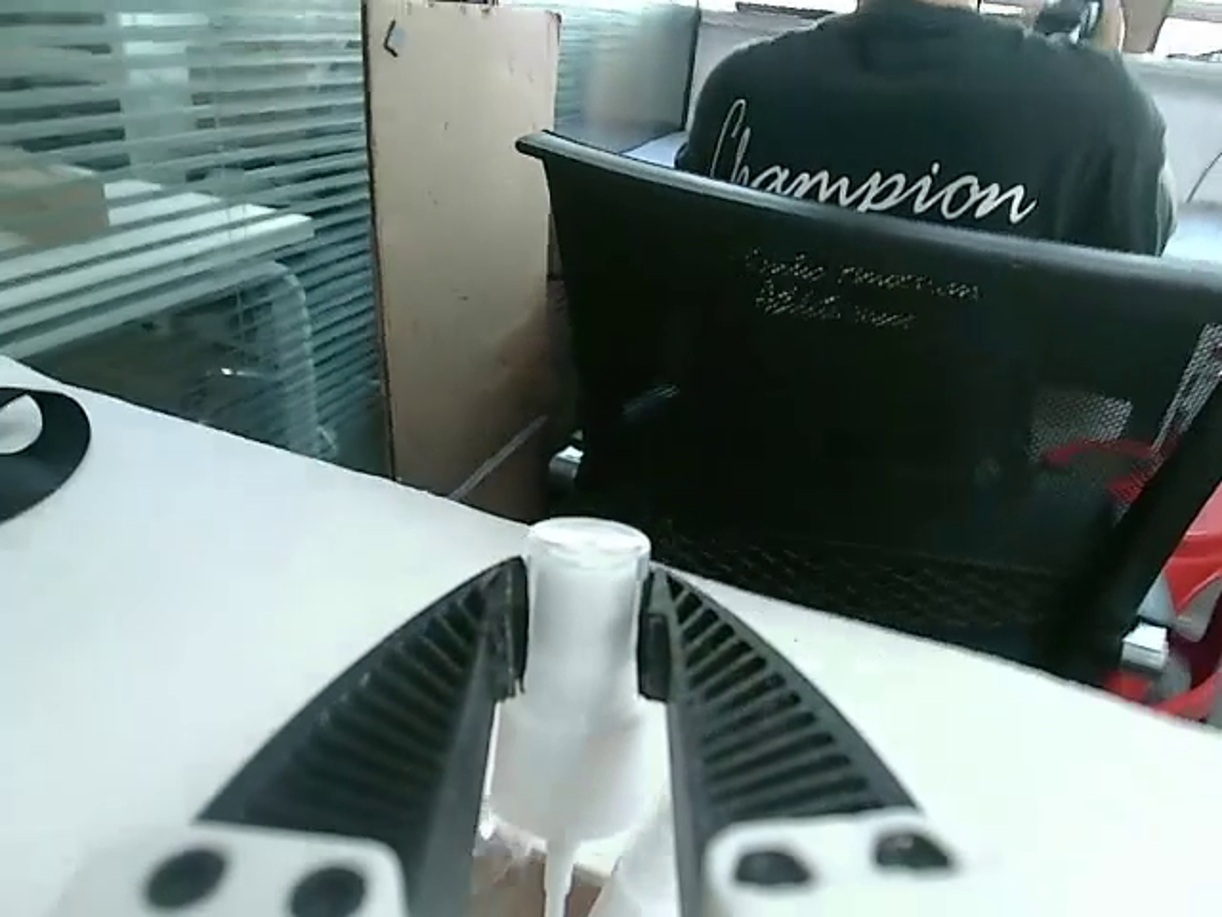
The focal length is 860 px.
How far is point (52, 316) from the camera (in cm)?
80.8
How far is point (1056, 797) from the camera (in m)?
0.380
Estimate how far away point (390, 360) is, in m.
1.077
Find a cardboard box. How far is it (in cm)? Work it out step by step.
Position in the image: (52, 205)
Opposite edges: (54, 165), (54, 245)
Size in the image = 245 − 165 = 80 px
Real size ≈ 7.1 cm
Distance = focal length × real size ÷ size in the image = 860 × 7.1 ÷ 80 = 76.3 cm
